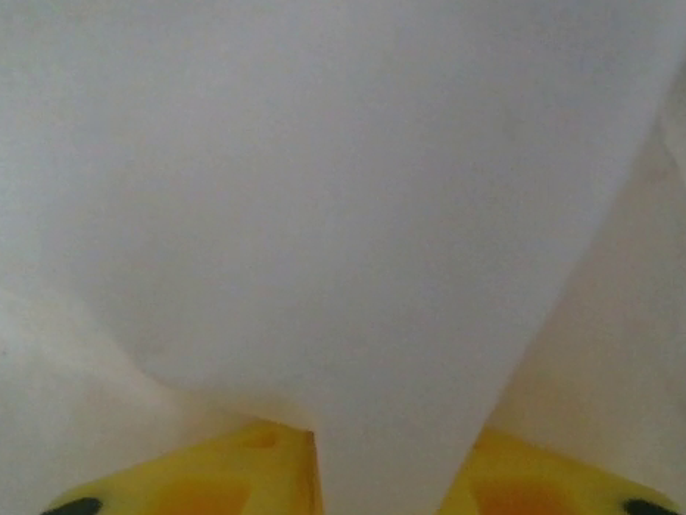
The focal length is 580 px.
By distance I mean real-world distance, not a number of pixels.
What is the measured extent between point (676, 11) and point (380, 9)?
42 millimetres

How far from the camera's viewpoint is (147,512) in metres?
0.064

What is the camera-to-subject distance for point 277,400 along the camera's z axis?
84mm

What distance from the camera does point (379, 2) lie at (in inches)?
3.26

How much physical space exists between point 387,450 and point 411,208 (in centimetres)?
3.5

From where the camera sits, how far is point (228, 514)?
7.1cm

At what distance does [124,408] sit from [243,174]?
0.038 m

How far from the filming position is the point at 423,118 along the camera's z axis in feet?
0.282

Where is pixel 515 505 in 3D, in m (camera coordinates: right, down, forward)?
(0.021, 0.030, 0.072)

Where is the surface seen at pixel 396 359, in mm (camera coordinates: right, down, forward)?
(8, 15, 86)

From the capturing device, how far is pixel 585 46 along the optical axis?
82 mm

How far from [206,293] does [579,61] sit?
6.5cm

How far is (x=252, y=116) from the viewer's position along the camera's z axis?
87mm

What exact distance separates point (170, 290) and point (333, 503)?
3.8cm

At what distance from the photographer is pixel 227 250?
8.8 centimetres

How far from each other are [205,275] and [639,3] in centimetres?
7.5

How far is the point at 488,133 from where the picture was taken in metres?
0.086

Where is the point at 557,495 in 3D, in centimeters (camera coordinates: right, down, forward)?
(2.5, 2.7, 6.7)
